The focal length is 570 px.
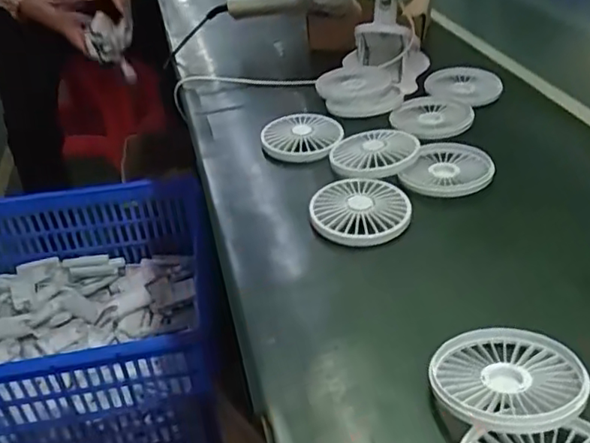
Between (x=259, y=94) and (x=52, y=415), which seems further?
(x=52, y=415)

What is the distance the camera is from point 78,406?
0.91 meters

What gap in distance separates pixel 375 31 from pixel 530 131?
0.25 meters

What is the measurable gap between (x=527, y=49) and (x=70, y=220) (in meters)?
1.24

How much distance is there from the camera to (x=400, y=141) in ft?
1.89

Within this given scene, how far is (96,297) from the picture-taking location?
1170mm

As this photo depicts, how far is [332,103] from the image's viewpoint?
2.269 ft

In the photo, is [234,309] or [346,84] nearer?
[234,309]

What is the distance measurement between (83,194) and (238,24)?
50.6cm

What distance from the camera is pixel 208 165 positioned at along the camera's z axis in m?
0.61

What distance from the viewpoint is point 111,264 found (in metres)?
1.21

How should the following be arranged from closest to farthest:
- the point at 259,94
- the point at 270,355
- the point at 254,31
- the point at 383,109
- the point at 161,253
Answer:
the point at 270,355 < the point at 383,109 < the point at 259,94 < the point at 254,31 < the point at 161,253

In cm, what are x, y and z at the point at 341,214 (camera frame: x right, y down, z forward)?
(4.0, -0.6, 49.7)

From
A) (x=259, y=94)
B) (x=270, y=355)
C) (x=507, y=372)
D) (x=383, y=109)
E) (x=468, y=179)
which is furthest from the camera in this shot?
(x=259, y=94)

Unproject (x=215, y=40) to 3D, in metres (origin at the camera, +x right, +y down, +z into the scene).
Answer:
(-0.123, -0.278, 0.879)

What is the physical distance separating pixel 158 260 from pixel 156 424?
0.39 metres

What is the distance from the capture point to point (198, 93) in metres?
0.76

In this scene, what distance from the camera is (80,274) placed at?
1.17m

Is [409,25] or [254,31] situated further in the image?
[254,31]

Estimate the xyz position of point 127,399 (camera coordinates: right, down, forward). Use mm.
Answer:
(-268, 285, 917)

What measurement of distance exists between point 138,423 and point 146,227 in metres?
0.43

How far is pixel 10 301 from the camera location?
3.667 ft

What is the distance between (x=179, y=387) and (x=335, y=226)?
567 mm
